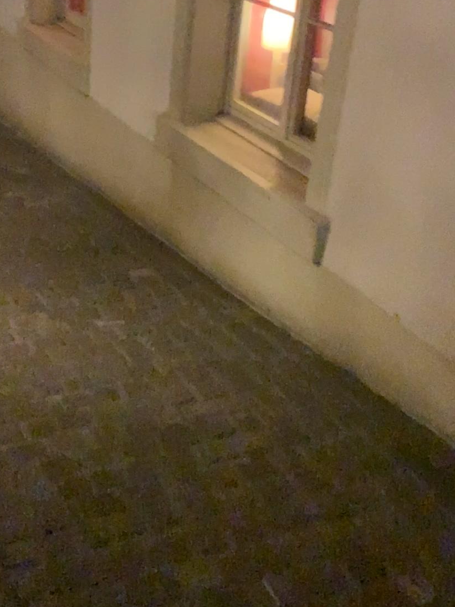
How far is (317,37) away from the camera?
3189mm

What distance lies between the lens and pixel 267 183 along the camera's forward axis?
3.08 meters

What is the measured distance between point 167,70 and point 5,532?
2303 millimetres

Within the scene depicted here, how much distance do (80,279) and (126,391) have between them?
95cm

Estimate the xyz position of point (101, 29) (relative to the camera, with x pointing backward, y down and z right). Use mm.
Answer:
(-4421, -1391, -642)

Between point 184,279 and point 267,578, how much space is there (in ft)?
5.92

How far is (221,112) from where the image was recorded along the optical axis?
3783mm

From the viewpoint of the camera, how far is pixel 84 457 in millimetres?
2328

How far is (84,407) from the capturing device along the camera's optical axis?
2.57 meters

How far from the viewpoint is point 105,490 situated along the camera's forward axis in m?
2.19

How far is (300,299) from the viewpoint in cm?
301

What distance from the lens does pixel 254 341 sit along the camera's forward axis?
303cm

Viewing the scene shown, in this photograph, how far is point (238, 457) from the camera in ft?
7.68

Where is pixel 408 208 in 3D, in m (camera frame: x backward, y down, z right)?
(-2.48, -0.27, 0.51)

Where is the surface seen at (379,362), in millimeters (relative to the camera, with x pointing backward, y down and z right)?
(-2674, 174, 456)
